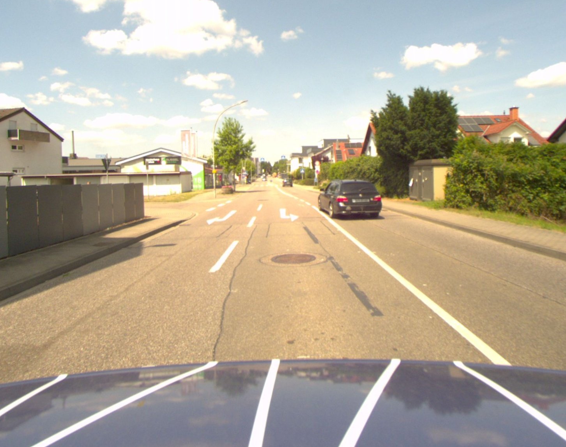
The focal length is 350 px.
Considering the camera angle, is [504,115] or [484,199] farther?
[504,115]

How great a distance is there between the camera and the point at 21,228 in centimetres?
745

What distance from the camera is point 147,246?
972cm

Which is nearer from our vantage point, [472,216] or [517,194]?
[472,216]

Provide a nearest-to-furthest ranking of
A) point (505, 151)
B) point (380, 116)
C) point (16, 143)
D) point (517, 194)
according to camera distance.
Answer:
point (517, 194) → point (505, 151) → point (380, 116) → point (16, 143)

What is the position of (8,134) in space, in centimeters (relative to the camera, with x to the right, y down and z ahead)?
(-3129, -1013, 3886)

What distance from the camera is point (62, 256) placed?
802 centimetres

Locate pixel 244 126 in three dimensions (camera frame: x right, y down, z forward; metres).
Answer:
(-4.38, -10.89, 38.50)

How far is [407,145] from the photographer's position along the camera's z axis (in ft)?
62.7

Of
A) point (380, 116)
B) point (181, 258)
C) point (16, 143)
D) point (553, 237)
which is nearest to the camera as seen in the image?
point (181, 258)

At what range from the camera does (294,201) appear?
79.8ft

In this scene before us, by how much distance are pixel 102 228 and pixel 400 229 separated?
921cm

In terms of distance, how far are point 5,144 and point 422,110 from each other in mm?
43700

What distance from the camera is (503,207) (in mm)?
13663

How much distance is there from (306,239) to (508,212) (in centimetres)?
919

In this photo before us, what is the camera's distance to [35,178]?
3663 centimetres

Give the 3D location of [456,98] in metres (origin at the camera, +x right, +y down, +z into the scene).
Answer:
(9.44, -6.82, 18.83)

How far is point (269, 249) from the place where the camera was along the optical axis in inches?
344

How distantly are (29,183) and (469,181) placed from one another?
1618 inches

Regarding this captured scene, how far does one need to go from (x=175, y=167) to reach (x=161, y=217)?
28.8m

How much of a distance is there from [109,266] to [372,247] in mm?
5856

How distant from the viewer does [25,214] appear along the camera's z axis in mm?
7537

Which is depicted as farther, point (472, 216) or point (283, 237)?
point (472, 216)
